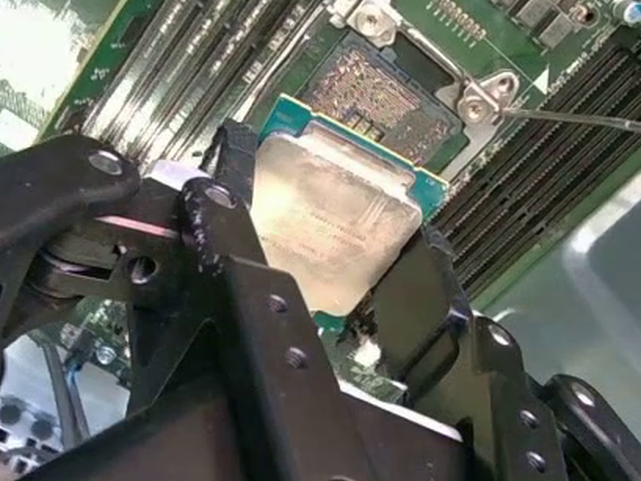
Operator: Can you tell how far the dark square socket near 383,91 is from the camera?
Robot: approx. 207 millimetres
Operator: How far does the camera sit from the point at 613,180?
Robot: approx. 233 millimetres
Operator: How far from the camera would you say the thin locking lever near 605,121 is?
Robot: approx. 219 millimetres
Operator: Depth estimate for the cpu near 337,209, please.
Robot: approx. 143 millimetres
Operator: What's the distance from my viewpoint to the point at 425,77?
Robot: approx. 208 millimetres
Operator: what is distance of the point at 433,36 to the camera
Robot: approx. 203 millimetres
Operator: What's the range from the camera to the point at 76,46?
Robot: approx. 196 millimetres
